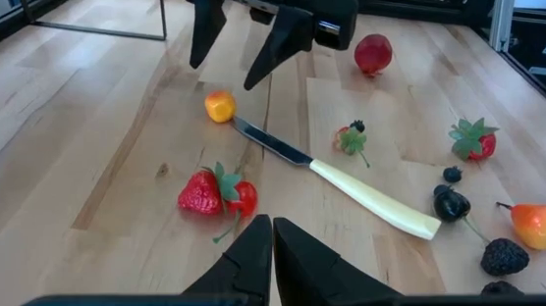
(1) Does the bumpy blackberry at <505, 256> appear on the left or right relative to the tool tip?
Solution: Confirmed: right.
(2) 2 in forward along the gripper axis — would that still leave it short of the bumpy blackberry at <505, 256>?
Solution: yes
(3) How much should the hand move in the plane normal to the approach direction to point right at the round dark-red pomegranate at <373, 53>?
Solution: Move 15.5 cm right and 6.2 cm up.
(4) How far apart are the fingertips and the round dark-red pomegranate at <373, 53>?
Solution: Close to 37.5 cm.
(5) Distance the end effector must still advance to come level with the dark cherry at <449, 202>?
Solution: Approx. 12.7 cm.
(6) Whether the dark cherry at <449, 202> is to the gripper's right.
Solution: yes
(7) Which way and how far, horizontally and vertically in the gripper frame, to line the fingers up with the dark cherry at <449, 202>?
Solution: It's 14.9 cm right and 4.9 cm down.
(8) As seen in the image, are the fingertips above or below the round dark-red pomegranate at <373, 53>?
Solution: The fingertips appear below the round dark-red pomegranate at <373, 53> in the image.
